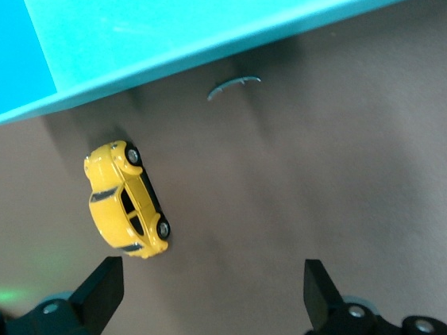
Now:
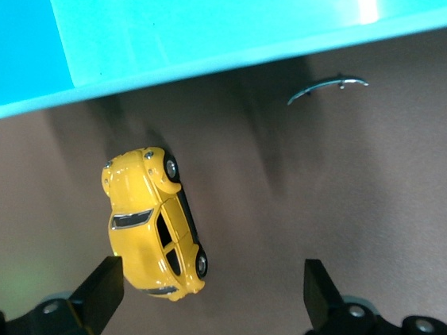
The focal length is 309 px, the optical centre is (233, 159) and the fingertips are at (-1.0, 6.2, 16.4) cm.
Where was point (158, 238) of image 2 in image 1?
[122, 207]
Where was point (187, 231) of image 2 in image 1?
[150, 203]
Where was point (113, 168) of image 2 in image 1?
[91, 158]
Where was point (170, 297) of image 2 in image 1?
[141, 255]
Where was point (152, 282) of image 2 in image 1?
[123, 241]
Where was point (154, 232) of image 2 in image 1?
[119, 202]
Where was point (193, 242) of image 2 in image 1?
[155, 211]
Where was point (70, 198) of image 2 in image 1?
[66, 185]
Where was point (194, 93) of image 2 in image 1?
[143, 96]
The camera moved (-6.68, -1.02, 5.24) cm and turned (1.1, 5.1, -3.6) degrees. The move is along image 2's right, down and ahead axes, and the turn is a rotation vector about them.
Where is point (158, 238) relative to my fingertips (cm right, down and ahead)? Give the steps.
Same point in image 1: (122, 207)
Lens distortion: small
Without the rotation = (122, 207) rotated by (-1.1, -5.1, 3.6) degrees = (86, 207)
Shift in x = 86 - 158 = -72 px
Pixels from centre = 86 - 233 = -147 px
Depth = (focal length * move right - pixels from centre * move ahead) / shift = (309 * (-6.68) - (-147) * 5.24) / (-72) = (-2064.12 - (-770.28)) / (-72) = -1293.84 / (-72) = 18.0 cm
Right of the camera = (x - centre x) * depth / focal length = (158 - 233) * 18.0 / 309 = -4.4 cm
Down from the camera = (y - centre y) * depth / focal length = (238 - 159) * 18.0 / 309 = 4.6 cm
Offset = (right, down, depth) - fingertips = (-4.4, 4.6, 18.0) - (-1.0, 6.2, 16.4) = (-3.4, -1.6, 1.6) cm
Between the fingers? no
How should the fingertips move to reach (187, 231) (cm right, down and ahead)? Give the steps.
Same point in image 1: (150, 203)
Lens distortion: small
Without the rotation = (150, 203) rotated by (-1.1, -5.1, 3.6) degrees = (117, 204)
Shift in x = 117 - 187 = -70 px
Pixels from centre = 117 - 233 = -116 px
Depth = (focal length * move right - pixels from centre * move ahead) / shift = (309 * (-6.68) - (-116) * 5.24) / (-70) = (-2064.12 - (-607.84)) / (-70) = -1456.28 / (-70) = 20.8 cm
Right of the camera = (x - centre x) * depth / focal length = (187 - 233) * 20.8 / 309 = -3.1 cm
Down from the camera = (y - centre y) * depth / focal length = (231 - 159) * 20.8 / 309 = 4.8 cm
Offset = (right, down, depth) - fingertips = (-3.1, 4.8, 20.8) - (-1.0, 6.2, 16.4) = (-2.1, -1.4, 4.4) cm
Between the fingers? no
